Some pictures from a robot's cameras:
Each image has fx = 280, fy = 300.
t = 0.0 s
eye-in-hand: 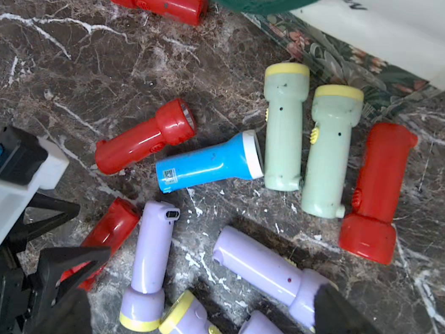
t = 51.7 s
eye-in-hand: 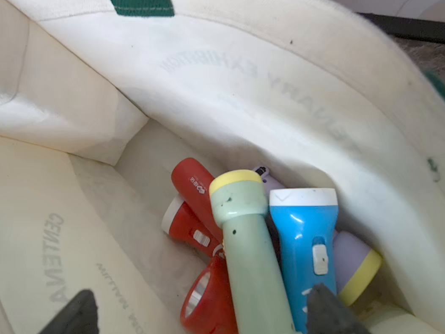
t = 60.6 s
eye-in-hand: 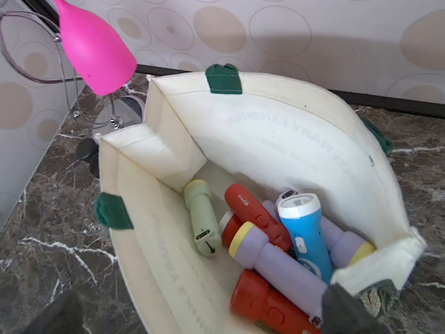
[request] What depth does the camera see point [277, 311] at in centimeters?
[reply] 32.6
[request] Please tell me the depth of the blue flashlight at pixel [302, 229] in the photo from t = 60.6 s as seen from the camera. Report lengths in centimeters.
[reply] 33.4
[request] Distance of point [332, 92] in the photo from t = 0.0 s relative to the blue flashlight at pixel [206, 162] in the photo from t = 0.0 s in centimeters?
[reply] 14.0
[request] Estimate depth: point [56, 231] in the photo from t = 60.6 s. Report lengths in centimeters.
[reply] 57.5
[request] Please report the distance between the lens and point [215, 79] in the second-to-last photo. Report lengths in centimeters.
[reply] 19.5
